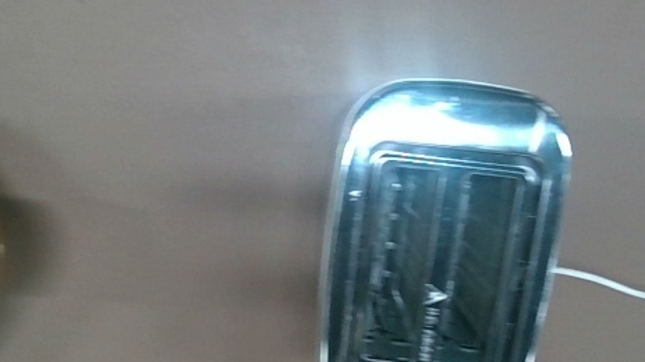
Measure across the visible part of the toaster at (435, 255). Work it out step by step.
Physical span ≈ 16.2 cm
Endpoints: (324, 240), (555, 272)
Apparent span = sqrt((555 - 324)^2 + (272 - 240)^2) = 233 px
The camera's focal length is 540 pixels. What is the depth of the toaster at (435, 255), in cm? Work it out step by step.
Distance = focal length * physical span / apparent span = 540 * 16.2 / 233 = 37.5 cm
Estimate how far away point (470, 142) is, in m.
0.354
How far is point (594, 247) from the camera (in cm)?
54.7
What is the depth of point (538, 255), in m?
0.369
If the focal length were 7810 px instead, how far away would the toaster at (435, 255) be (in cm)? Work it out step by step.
Distance = focal length * physical span / apparent span = 7810 * 16.2 / 233 = 543.0 cm
